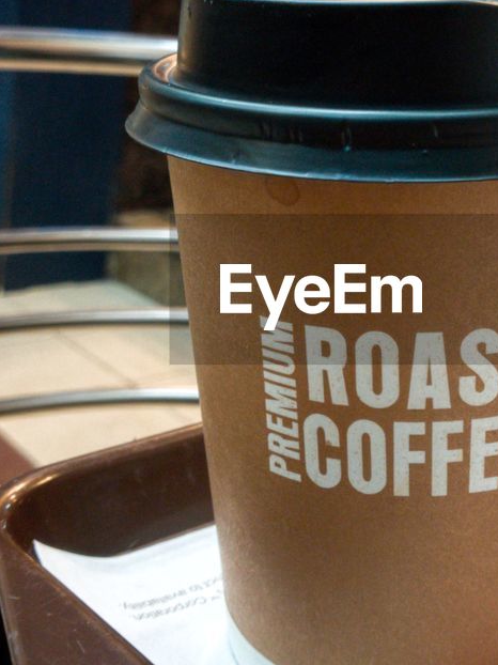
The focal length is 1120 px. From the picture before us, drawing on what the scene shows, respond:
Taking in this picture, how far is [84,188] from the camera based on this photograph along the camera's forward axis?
2893 millimetres

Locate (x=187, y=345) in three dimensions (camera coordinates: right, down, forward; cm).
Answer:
(-3, 1, 49)

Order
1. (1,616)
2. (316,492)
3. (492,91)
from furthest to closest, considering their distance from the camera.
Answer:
1. (1,616)
2. (316,492)
3. (492,91)

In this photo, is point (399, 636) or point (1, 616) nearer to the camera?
point (399, 636)

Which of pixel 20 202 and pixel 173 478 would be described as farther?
pixel 20 202

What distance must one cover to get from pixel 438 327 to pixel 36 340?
2.27 meters

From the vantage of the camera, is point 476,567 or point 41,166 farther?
point 41,166

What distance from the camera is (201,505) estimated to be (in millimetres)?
542

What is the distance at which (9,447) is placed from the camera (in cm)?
201

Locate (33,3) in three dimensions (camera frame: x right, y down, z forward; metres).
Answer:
(-0.51, -0.78, 2.66)

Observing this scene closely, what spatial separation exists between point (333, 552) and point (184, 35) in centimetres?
17

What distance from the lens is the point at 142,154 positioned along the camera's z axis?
9.88 feet

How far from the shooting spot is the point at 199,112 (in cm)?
32

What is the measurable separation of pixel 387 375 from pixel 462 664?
11 cm

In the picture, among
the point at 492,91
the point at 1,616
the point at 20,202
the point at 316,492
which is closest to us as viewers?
the point at 492,91

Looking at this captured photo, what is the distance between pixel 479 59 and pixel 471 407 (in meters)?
0.10

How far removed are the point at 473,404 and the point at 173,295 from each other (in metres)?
2.21

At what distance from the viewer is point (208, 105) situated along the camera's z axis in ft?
1.02

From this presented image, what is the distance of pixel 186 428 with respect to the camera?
1.87 feet

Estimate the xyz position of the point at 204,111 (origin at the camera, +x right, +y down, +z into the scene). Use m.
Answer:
(-0.01, -0.06, 0.31)

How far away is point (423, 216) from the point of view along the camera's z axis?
0.30 meters

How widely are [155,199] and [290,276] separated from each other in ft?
9.08

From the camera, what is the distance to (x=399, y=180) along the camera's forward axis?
286 mm
